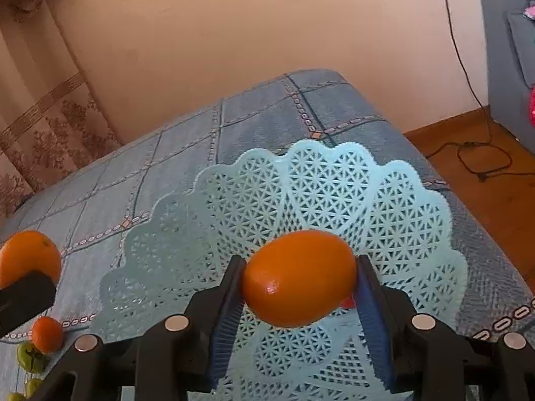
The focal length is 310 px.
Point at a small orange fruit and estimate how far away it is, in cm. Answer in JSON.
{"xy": [296, 280], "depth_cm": 10.1}
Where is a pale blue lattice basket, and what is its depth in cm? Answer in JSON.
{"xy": [301, 393], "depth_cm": 13.9}
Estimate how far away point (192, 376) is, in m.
0.063
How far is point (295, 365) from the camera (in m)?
0.157
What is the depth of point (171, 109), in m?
1.168
